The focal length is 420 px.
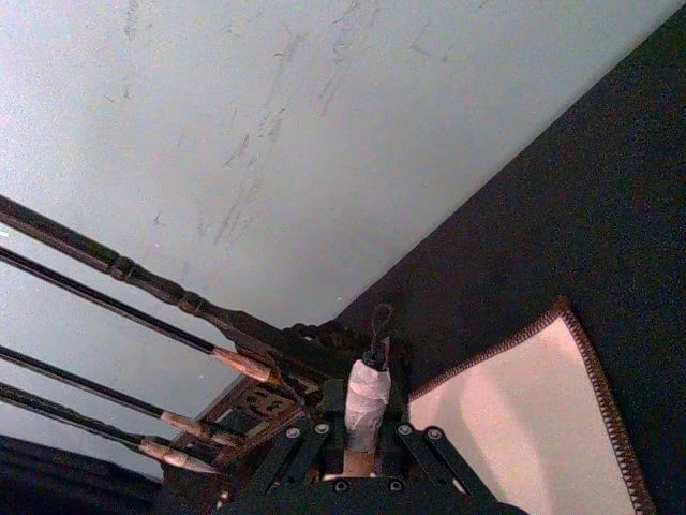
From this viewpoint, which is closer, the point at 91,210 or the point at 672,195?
the point at 672,195

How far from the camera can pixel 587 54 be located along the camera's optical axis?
278mm

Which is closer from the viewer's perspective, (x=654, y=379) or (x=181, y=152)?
(x=654, y=379)

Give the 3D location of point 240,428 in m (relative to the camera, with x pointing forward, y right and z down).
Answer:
(0.357, -0.085, 0.145)

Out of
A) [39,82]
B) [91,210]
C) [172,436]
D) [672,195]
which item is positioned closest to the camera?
[672,195]

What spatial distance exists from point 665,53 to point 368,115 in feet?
0.606

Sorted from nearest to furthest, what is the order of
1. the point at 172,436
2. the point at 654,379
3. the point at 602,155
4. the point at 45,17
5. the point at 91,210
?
the point at 654,379 → the point at 602,155 → the point at 45,17 → the point at 91,210 → the point at 172,436

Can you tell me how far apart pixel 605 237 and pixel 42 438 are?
1.088 meters

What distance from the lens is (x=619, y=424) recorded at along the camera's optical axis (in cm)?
16.6

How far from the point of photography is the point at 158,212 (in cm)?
41.6

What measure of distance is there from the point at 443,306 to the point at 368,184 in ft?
0.409

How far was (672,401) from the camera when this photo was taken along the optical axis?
15.7 centimetres

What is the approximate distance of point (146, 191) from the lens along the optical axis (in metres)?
0.399

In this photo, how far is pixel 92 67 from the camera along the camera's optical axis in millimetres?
319

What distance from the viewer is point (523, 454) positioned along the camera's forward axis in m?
0.199

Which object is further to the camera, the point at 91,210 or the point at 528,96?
the point at 91,210

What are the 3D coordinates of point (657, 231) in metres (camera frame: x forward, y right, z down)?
(0.193, 0.146, -0.012)

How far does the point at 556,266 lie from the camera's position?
9.32 inches

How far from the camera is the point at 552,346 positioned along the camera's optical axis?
21.1 cm

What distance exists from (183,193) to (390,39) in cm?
23.1

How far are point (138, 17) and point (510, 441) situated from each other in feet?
1.158

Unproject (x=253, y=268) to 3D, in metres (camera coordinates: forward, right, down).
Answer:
(0.458, -0.094, 0.012)

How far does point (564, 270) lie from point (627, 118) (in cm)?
9.7
